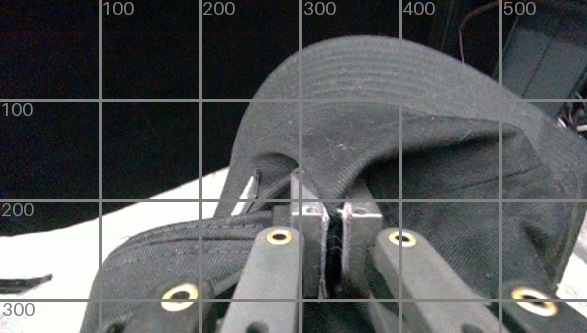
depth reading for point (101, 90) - 33.6 in
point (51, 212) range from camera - 41.1 in
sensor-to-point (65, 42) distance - 29.5 in
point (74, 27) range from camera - 28.9 in
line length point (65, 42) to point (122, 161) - 15.7 in
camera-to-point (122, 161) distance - 40.0 in
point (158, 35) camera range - 32.3 in
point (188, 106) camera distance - 38.8 in
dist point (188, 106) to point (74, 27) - 13.8 in
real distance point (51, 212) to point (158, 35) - 29.1 in
